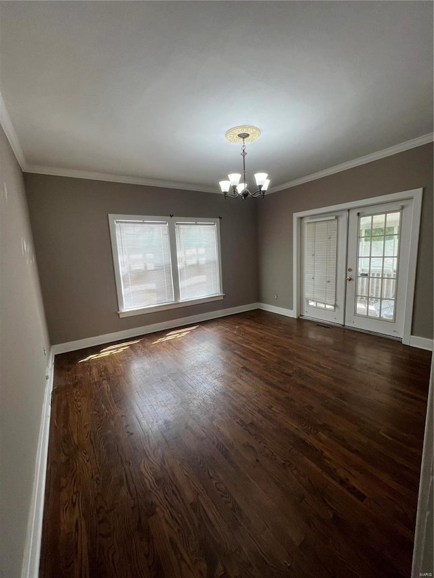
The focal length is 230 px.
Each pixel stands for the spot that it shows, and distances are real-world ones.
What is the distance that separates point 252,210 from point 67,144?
3.69 m

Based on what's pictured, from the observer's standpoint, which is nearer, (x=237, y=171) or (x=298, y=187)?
(x=237, y=171)

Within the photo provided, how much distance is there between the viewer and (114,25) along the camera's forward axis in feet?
4.19

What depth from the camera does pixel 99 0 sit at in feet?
3.74

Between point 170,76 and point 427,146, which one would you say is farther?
point 427,146

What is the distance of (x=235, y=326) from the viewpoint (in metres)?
4.42

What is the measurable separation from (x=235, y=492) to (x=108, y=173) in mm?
4170

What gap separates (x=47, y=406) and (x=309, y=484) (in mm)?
2325

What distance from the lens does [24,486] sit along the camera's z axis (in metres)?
1.17

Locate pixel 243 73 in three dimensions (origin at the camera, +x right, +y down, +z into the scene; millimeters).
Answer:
(189, -1557, 1648)

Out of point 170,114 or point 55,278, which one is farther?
point 55,278

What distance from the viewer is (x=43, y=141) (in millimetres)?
2518

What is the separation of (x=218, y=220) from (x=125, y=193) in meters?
1.85

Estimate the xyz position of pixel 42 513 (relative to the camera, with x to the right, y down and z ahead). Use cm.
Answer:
(-99, 127, 129)

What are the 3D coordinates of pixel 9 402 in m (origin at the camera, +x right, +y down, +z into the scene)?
(-1.07, 0.59, 1.18)

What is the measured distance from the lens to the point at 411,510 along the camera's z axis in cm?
123

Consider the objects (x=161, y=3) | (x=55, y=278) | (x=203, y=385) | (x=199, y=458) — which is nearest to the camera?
(x=161, y=3)

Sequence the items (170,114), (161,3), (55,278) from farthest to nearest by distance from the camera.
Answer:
(55,278), (170,114), (161,3)

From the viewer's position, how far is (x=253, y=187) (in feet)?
15.3

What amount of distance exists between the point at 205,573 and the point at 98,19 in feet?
9.26

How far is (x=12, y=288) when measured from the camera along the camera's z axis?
157 centimetres

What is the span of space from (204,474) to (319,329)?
318cm

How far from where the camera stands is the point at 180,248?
14.4 ft
